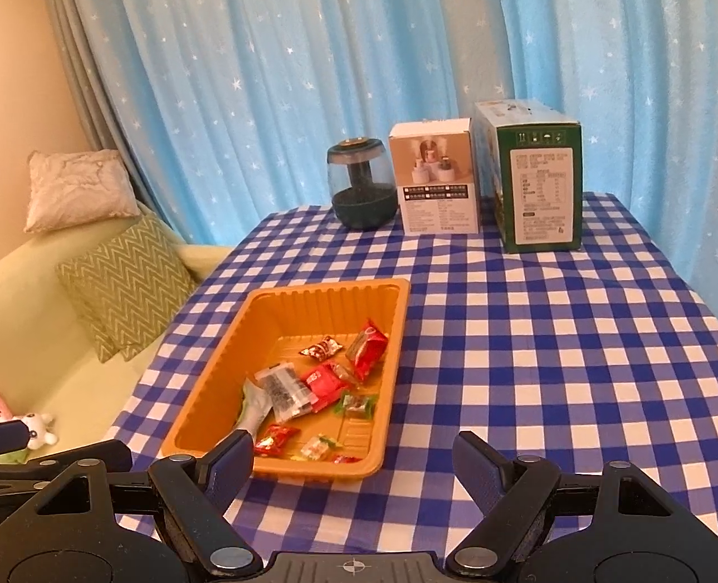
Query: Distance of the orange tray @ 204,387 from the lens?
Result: approx. 41.5 cm
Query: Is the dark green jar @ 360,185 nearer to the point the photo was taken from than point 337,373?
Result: no
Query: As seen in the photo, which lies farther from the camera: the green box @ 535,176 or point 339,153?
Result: point 339,153
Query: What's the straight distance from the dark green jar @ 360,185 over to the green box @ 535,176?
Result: approx. 33.1 cm
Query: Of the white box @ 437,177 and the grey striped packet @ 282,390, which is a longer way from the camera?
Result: the white box
